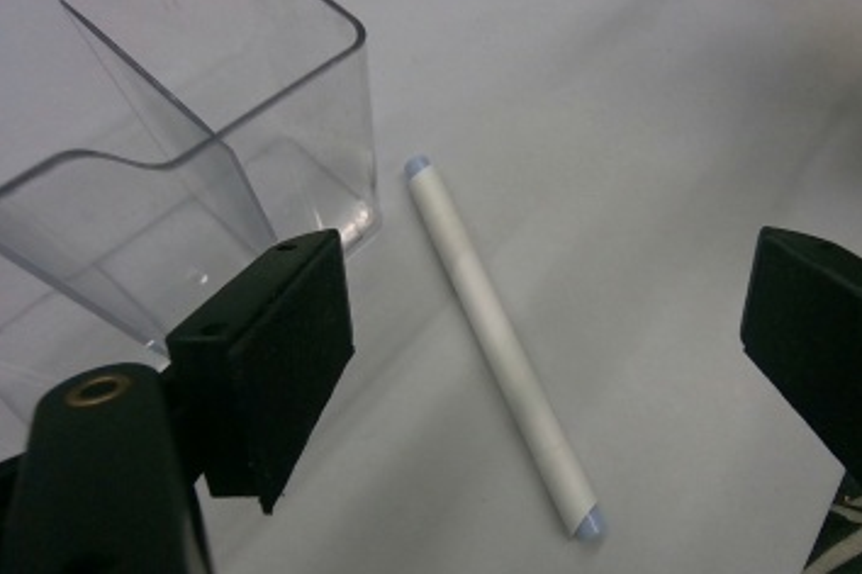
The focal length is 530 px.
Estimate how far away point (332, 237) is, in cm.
9.9
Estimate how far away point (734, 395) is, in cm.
19.2
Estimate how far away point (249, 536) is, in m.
0.154
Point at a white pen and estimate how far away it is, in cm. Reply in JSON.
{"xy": [556, 458], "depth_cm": 16.5}
